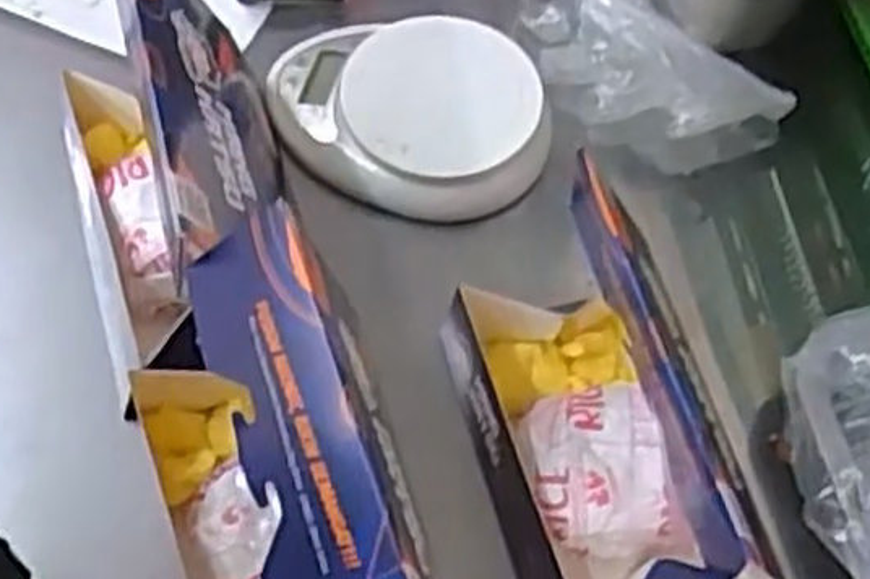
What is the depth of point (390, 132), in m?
0.63
